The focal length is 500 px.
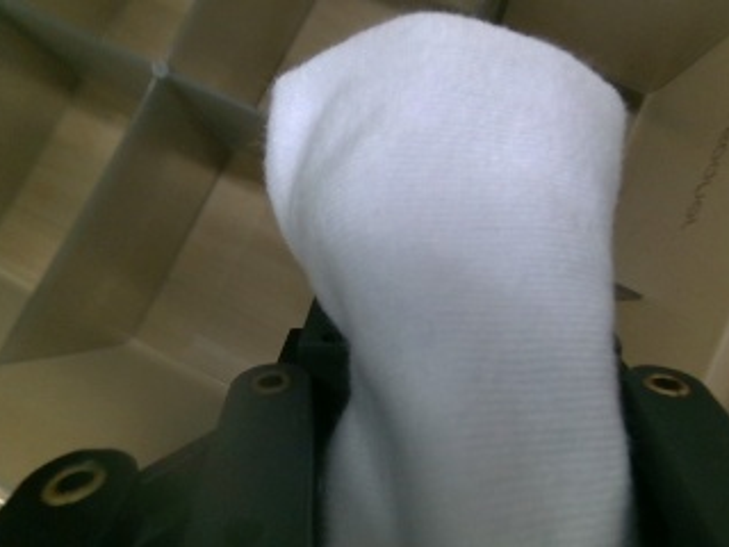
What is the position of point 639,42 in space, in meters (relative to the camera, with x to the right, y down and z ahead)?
(0.078, -0.066, 0.135)

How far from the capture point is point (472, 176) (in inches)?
2.53

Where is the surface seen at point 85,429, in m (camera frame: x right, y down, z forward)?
(-0.055, 0.031, 0.102)

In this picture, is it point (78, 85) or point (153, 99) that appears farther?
point (78, 85)

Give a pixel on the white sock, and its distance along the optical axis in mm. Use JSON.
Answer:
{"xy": [459, 274], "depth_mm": 62}

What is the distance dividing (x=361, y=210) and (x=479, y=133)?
1.9 centimetres

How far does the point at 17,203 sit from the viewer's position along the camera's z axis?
0.167 meters

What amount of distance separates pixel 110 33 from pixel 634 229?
175mm

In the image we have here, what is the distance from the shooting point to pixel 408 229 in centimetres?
6.4

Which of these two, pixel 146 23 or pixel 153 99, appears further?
pixel 146 23

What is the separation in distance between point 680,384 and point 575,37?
11.7 centimetres

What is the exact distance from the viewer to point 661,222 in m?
0.107

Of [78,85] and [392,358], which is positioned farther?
[78,85]

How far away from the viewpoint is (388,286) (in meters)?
0.065

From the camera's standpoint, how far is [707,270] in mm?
82

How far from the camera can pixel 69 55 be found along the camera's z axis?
5.59 inches

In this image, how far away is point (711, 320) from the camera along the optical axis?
0.075 meters
